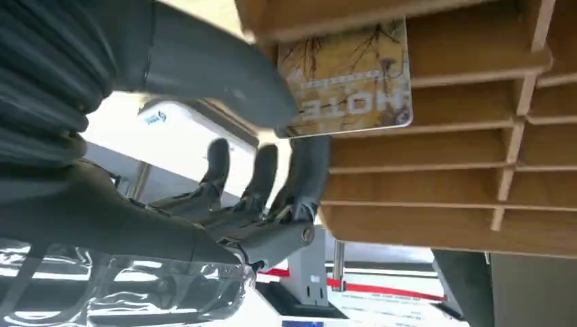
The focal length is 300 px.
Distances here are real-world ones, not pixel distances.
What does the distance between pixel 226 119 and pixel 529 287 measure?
0.337m

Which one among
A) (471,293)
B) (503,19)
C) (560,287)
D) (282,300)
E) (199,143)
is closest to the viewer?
(503,19)

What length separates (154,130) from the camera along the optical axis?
1.093ft

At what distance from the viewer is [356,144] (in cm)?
15.8

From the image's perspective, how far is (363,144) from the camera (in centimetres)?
15.7

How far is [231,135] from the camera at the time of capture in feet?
1.107

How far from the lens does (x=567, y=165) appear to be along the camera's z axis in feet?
0.425

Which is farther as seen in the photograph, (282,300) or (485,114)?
(282,300)

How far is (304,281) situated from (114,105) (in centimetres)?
131.4

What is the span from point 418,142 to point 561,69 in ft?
0.196

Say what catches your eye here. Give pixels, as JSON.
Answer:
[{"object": "glossy golden-brown rectangular card", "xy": [347, 78]}]

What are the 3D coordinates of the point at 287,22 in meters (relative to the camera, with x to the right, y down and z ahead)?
(-0.001, -0.050, 0.103)

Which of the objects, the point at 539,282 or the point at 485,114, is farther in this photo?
the point at 539,282

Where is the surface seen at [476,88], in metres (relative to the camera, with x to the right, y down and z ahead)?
(0.080, -0.033, 0.124)

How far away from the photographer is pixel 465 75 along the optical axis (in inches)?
3.98

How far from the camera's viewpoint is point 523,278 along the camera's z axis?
265 millimetres

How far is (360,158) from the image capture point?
154 mm
